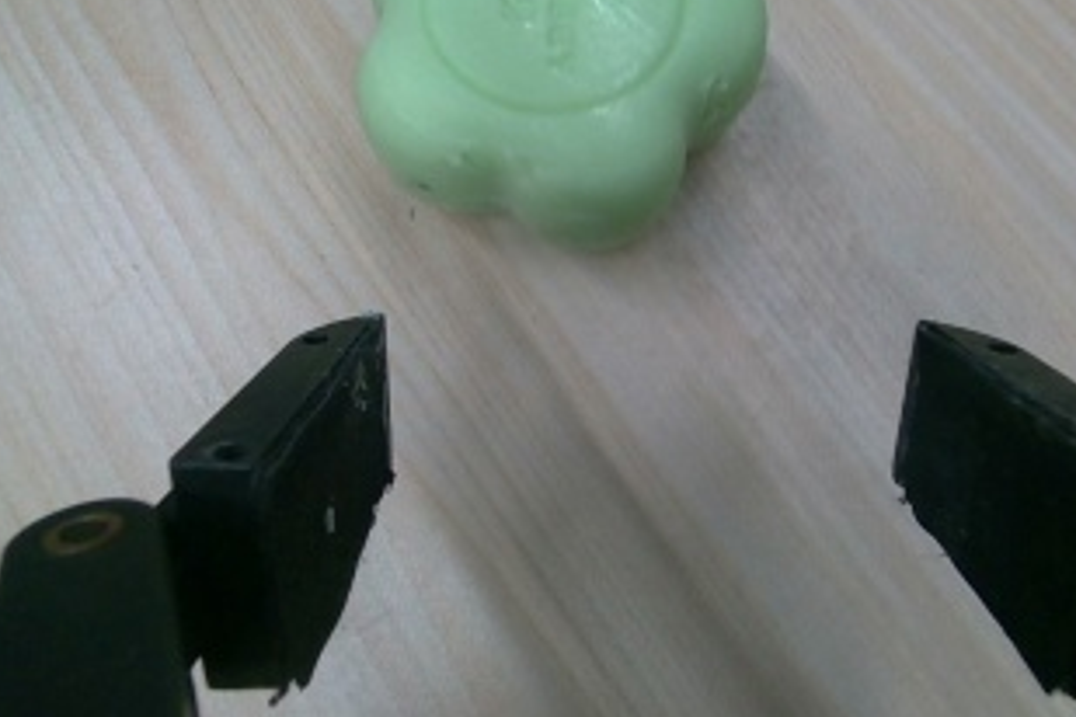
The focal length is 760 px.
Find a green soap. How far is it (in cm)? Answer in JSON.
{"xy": [562, 60], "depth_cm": 10.7}
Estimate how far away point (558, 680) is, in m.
0.128
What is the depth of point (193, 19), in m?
0.145
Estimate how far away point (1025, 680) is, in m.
0.129
